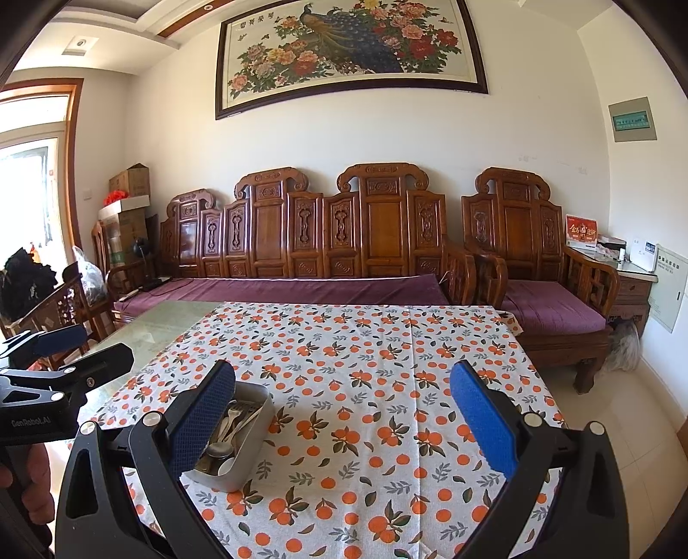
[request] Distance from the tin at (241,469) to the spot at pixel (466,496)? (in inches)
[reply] About 13 in.
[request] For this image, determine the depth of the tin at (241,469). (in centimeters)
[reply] About 30 cm.
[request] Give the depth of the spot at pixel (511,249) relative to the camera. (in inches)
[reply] About 51 in.
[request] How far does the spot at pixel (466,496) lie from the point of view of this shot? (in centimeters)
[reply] About 26 cm.
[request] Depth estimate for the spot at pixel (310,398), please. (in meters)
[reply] About 0.49 m.
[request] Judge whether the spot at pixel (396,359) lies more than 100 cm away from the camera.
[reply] No.
